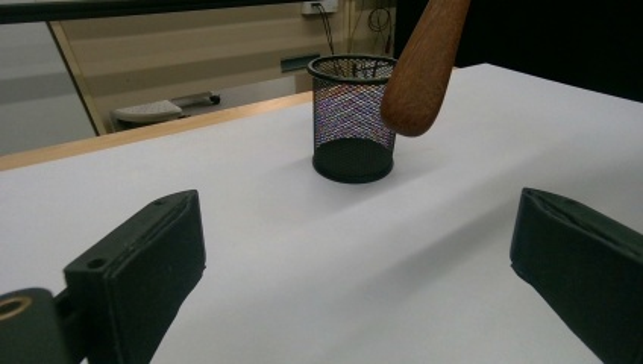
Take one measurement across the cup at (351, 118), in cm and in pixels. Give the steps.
Physical size ~ 12.5 cm
Endpoints: (351, 55), (351, 182)
Size in the image = 182 - 55 = 127 px
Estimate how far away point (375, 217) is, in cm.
26.9
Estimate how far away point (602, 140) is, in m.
0.375
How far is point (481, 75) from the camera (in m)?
0.589
